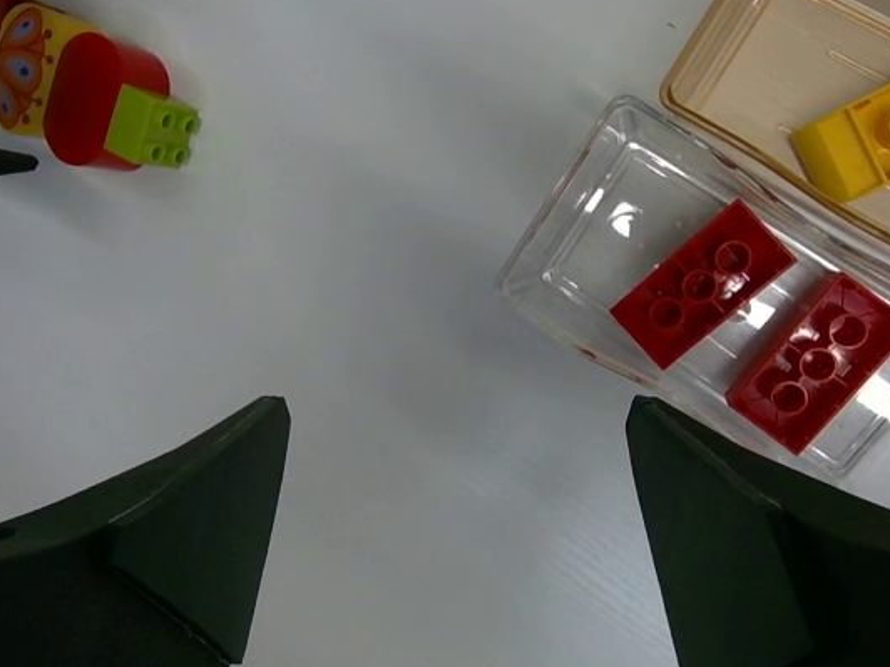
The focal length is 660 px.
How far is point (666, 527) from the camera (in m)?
0.122
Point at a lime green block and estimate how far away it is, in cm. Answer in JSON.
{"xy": [153, 126], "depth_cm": 30.1}
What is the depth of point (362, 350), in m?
0.314
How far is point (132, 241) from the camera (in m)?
0.342
